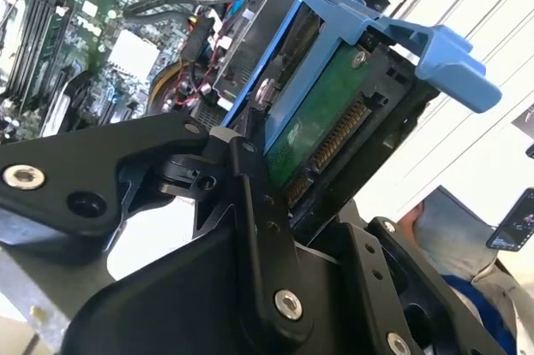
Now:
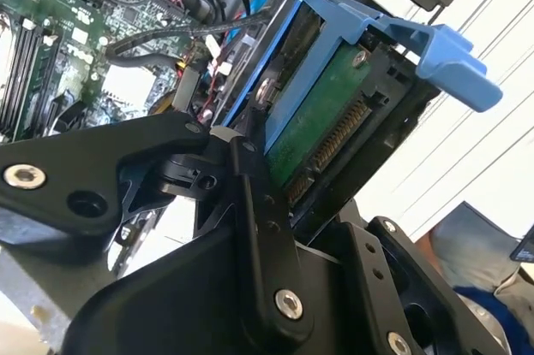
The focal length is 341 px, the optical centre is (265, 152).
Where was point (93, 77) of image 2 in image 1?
[100, 49]
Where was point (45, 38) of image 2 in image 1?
[58, 8]
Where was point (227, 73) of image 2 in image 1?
[227, 47]
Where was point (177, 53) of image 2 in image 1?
[180, 29]
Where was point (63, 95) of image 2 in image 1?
[70, 65]
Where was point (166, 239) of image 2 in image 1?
hidden
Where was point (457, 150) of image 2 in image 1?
[436, 133]
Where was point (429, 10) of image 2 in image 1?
out of view
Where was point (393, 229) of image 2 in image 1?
on the gripper
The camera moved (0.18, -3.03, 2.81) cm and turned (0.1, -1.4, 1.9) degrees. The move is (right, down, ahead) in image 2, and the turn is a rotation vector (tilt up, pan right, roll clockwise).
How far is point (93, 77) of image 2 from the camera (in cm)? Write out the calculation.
Same point in image 1: (100, 49)
Lens distortion: small
Corrected for the turn = (100, 49) rotated by (-0.1, 1.4, -1.9) degrees = (107, 56)
Parallax in y = 56 − 77 = -21 px
Pixels from centre = 56 − 152 = -96 px
Depth = (focal length × move down − pixels from centre × move ahead) / parallax = (341 × (-3.03) − (-96) × 2.81) / (-21) = (-1033.23 − (-269.76)) / (-21) = -763.47 / (-21) = 36.4 cm
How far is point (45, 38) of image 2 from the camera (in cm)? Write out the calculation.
Same point in image 1: (58, 8)
Lens distortion: small
Corrected for the turn = (58, 8) rotated by (-0.1, 1.4, -1.9) degrees = (65, 17)
Parallax in y = 17 − 38 = -21 px
Pixels from centre = 17 − 152 = -135 px
Depth = (focal length × move down − pixels from centre × move ahead) / parallax = (341 × (-3.03) − (-135) × 2.81) / (-21) = (-1033.23 − (-379.35)) / (-21) = -653.88 / (-21) = 31.1 cm
